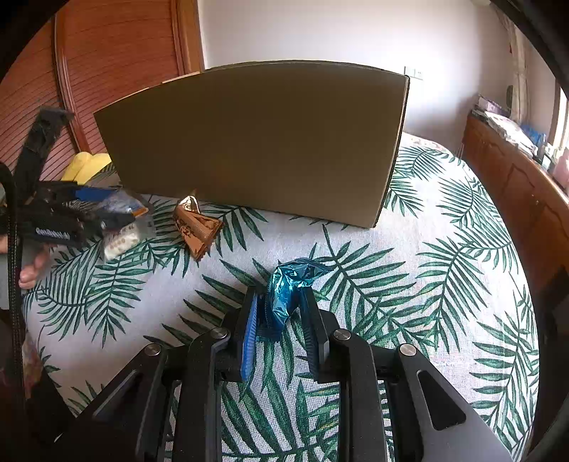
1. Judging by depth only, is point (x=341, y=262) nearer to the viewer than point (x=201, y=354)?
no
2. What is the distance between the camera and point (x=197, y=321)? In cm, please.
around 12.5 cm
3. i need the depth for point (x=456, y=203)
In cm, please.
around 19.4 cm
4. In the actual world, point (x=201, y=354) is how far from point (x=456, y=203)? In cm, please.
around 28.2 cm
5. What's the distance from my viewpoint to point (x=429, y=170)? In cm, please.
around 24.5 cm
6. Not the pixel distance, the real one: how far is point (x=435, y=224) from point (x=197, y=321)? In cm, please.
around 21.9 cm
